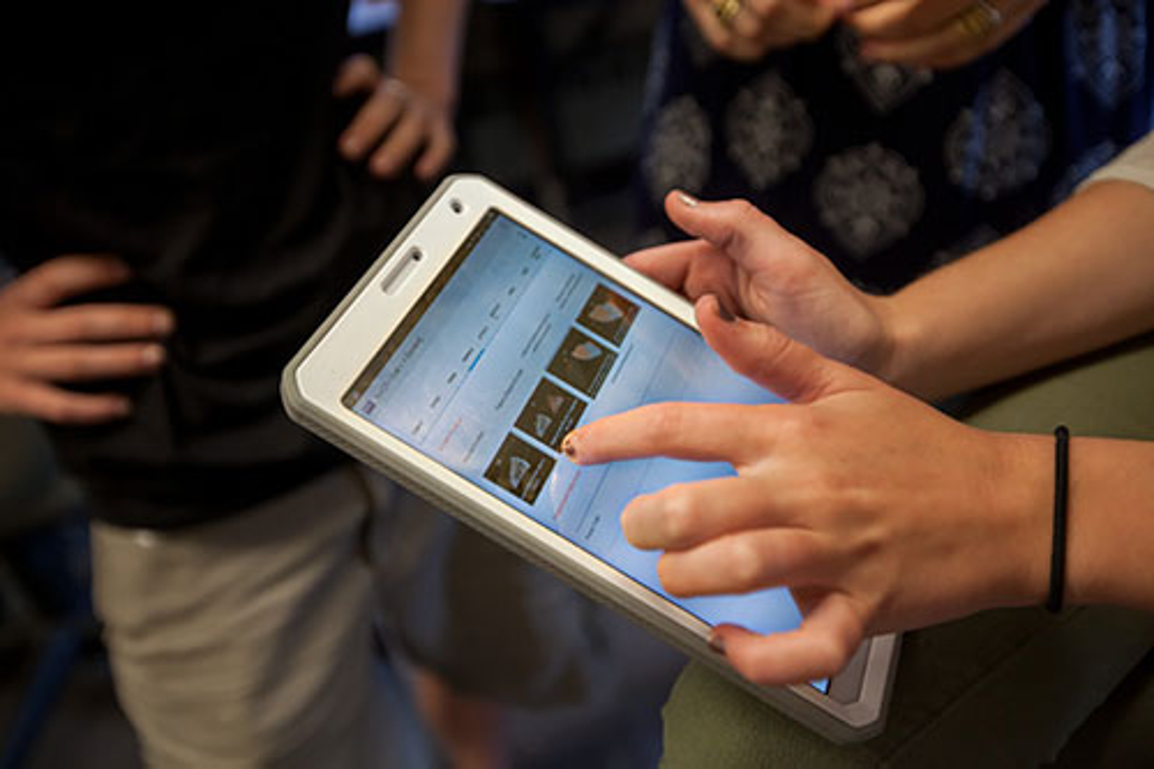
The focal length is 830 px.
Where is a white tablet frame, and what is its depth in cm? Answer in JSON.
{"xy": [476, 504], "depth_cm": 26.8}
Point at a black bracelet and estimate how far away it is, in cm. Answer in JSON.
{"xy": [1060, 518], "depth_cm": 23.8}
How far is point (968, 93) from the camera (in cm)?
37.4
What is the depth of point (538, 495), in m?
0.277
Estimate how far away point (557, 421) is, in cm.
28.9
